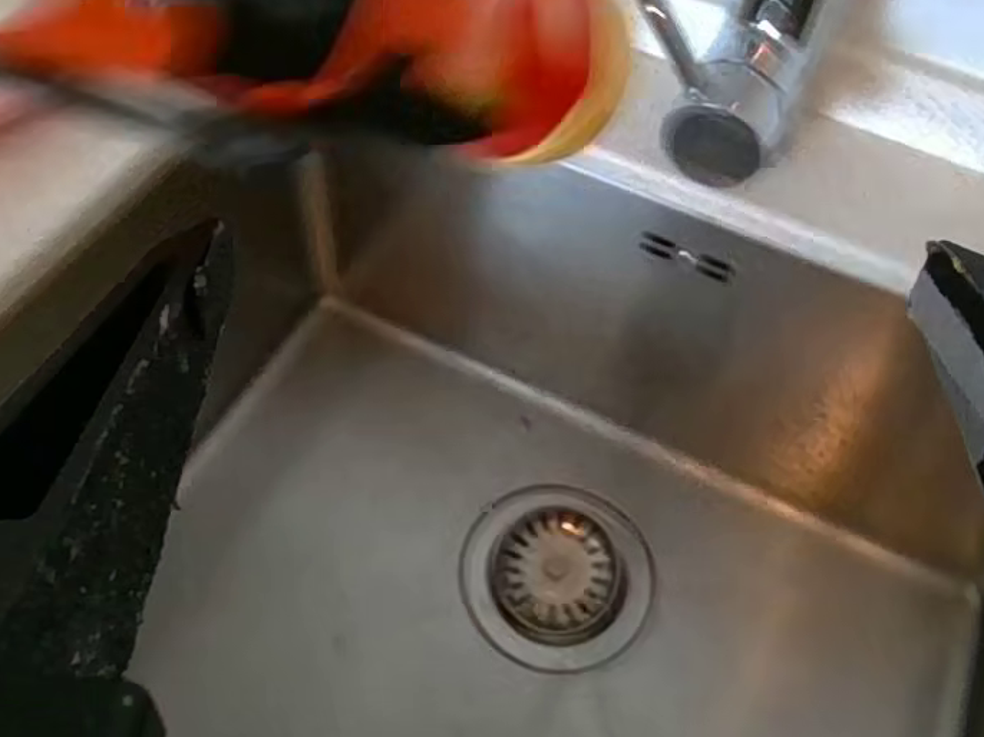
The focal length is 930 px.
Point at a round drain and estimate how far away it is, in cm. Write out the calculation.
Pixel: (552, 557)
Edge pixels: (461, 579), (651, 579)
Size in the image = 651 - 461 = 190 px
Real size ≈ 11.8 cm
Distance from the camera = focal length * real size / size in the image = 930 * 11.8 / 190 = 57.8 cm
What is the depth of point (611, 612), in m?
0.558
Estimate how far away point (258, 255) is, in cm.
59.0
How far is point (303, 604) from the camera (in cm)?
54.8
